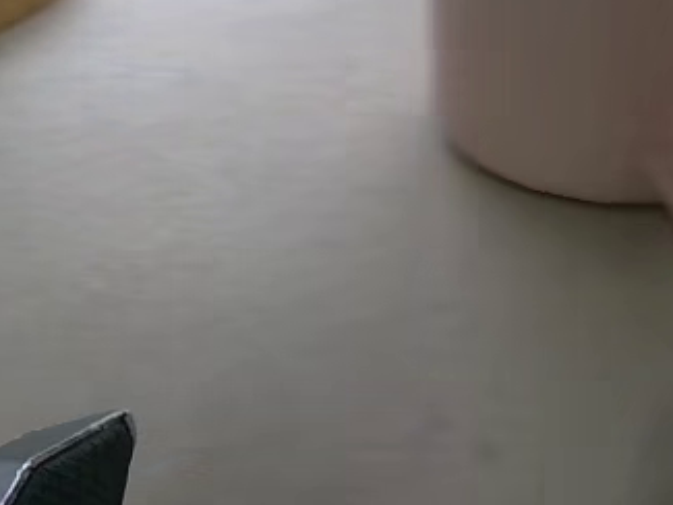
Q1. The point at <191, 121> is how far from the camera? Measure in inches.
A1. 7.4 inches.

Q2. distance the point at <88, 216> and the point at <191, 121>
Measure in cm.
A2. 3.8 centimeters.

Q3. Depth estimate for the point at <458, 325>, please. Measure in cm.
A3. 12.9 centimeters.

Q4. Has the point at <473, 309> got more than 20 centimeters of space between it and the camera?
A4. No.

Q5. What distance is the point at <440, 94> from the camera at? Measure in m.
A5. 0.171 meters.

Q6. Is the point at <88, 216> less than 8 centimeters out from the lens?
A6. No.

